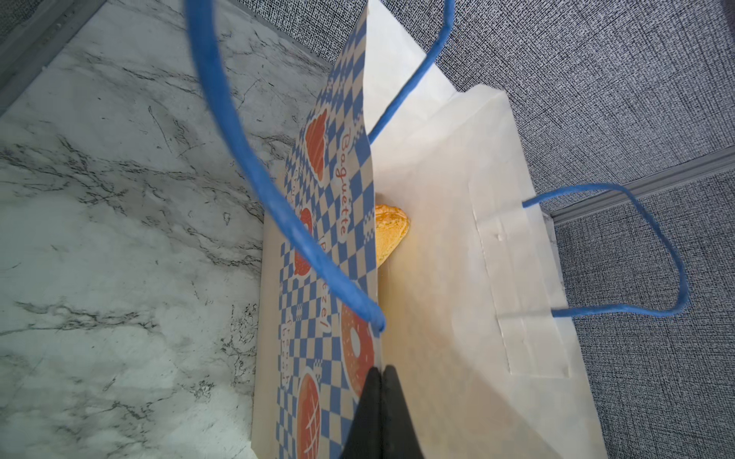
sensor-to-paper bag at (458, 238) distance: 23 centimeters
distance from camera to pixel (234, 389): 28 centimeters
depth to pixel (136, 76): 31 centimeters
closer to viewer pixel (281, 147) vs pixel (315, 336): Pixel (315, 336)
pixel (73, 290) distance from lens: 23 centimeters
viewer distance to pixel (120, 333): 24 centimeters
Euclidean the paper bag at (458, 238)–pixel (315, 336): 15 centimeters
